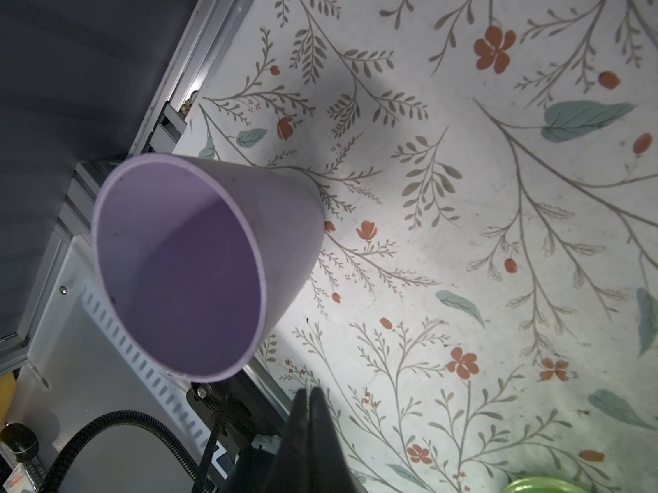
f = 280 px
From the lens, the surface at x=73, y=133 is about 9in away.
From the lens, the surface at x=440, y=316 is about 7in away.
From the lens, the surface at x=486, y=386 is about 7in away.
